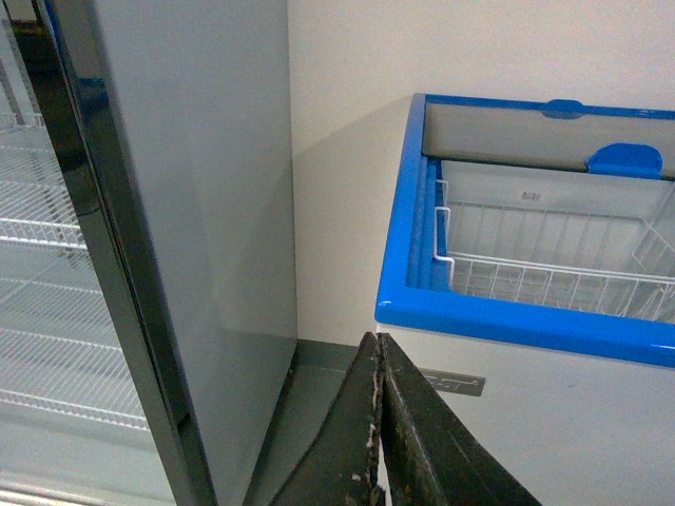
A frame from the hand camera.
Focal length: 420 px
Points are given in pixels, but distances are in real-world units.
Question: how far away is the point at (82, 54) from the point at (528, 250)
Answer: Roughly 31.9 inches.

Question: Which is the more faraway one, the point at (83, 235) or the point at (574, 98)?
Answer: The point at (574, 98).

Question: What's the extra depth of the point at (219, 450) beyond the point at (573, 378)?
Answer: Roughly 13.2 inches.

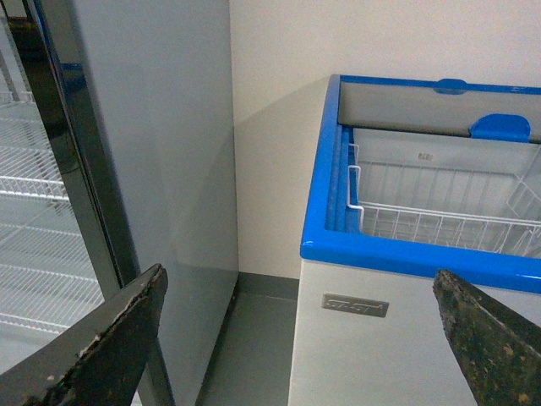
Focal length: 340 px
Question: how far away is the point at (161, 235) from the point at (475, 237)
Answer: Roughly 23.7 inches.

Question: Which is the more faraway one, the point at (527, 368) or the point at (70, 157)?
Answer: The point at (70, 157).

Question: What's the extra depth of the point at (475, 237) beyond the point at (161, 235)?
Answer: Roughly 5.5 inches.

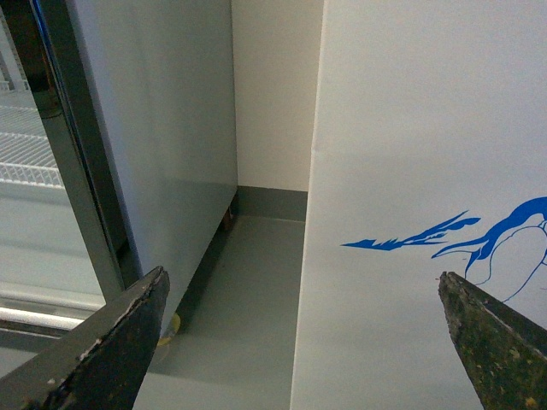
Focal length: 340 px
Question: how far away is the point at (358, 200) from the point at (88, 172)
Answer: Roughly 11.0 inches.

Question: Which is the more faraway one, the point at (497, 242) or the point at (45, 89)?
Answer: The point at (45, 89).

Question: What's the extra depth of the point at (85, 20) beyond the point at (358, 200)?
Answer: Roughly 2.2 inches.

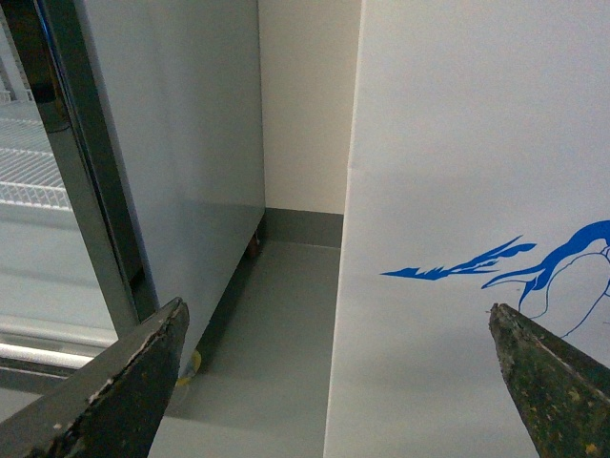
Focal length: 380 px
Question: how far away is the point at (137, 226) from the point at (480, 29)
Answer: Roughly 14.4 inches.

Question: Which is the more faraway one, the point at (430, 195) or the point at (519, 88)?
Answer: The point at (430, 195).

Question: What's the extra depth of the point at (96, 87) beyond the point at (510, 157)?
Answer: Roughly 4.2 inches.

